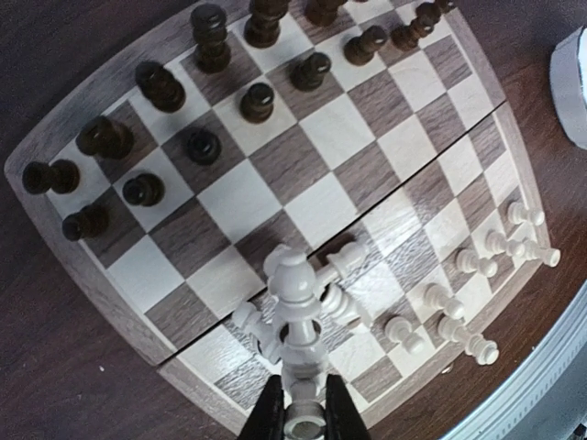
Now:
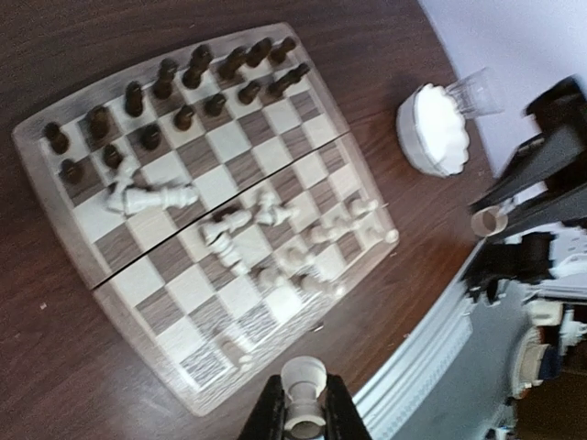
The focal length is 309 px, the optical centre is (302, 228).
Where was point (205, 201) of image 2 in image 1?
[307, 238]
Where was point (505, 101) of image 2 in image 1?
out of view
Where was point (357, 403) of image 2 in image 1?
[467, 424]
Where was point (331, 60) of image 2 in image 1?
out of view
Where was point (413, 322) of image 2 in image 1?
[542, 333]
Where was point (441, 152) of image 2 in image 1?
out of view
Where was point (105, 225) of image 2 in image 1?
[156, 288]
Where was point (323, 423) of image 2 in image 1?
on the gripper
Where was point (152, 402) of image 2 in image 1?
out of view
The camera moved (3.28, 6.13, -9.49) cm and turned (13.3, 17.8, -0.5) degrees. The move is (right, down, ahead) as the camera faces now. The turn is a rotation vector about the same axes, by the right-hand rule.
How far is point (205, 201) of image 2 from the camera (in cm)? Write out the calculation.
In image 1: (307, 238)
Lens distortion: small
With the camera's turn undone = (307, 238) rotated by (-13.3, -17.8, 0.5) degrees = (206, 314)
Disparity in y = 314 − 201 = 113 px
Pixels from centre = 314 − 228 = 86 px
Depth = (focal length × move down − pixels from centre × move ahead) ÷ disparity = (309 × 6.13 − 86 × (-9.49)) ÷ 113 = (1894.17 − (-816.14)) ÷ 113 = 2710.31 ÷ 113 = 24.0 cm
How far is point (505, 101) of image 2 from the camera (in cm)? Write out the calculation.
In image 1: out of view, so can't triangulate
Estimated depth ≈ 50.0 cm
